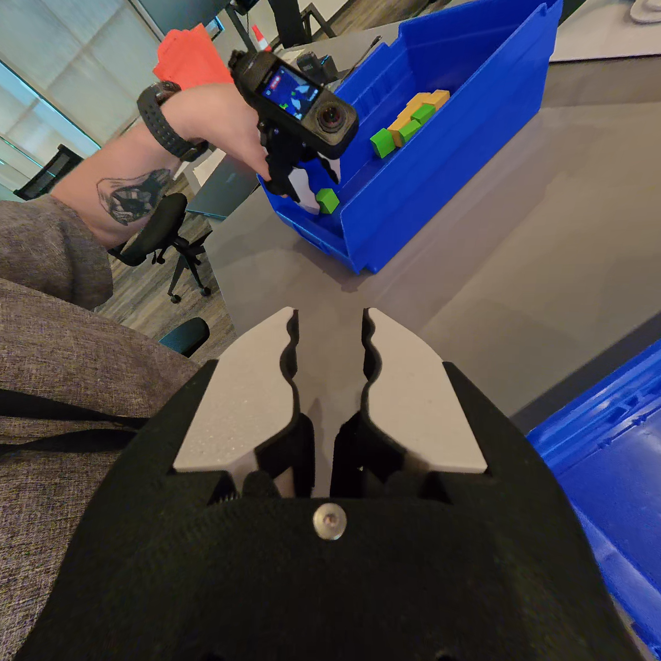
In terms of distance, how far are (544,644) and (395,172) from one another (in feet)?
0.913

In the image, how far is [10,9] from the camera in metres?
2.895

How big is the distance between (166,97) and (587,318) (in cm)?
44.0

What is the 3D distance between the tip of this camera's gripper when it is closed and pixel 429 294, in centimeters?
16.6

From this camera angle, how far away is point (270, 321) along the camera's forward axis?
11.5cm

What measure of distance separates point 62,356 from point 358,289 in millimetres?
277

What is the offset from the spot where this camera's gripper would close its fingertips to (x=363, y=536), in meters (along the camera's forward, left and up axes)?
(-0.097, -0.006, -0.044)

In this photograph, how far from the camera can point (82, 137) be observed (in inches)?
144.21

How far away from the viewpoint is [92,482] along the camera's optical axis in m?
0.189

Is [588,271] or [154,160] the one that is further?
[154,160]

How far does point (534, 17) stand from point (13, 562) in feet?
1.697

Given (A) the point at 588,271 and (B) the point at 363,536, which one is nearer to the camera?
(B) the point at 363,536

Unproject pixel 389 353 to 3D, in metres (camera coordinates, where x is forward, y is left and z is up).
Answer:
(0.098, -0.021, -0.008)

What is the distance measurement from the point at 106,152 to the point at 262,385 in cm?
41.5

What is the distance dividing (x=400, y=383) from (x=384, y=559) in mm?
47

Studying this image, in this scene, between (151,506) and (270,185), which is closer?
(151,506)

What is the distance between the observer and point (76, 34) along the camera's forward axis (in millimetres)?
3165

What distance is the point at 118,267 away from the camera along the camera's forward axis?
11.546ft

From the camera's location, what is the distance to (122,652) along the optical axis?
0.037 metres

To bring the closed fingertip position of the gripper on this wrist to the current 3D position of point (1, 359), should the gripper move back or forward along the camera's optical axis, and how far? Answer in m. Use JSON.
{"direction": "forward", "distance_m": 0.046}

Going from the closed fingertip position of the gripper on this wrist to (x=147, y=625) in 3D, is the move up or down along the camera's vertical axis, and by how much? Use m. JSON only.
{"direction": "down", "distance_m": 0.049}

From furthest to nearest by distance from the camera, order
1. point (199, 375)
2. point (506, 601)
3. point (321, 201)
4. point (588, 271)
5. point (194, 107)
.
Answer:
point (321, 201)
point (194, 107)
point (588, 271)
point (199, 375)
point (506, 601)

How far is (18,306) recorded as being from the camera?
22.9cm

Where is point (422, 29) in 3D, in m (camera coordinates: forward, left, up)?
(0.352, -0.117, 0.382)

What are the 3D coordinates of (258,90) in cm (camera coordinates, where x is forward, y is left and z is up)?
(24.5, 6.4, 21.3)

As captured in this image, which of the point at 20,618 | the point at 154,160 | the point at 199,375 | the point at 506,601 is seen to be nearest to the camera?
the point at 506,601

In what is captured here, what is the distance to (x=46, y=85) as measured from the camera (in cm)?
329.9
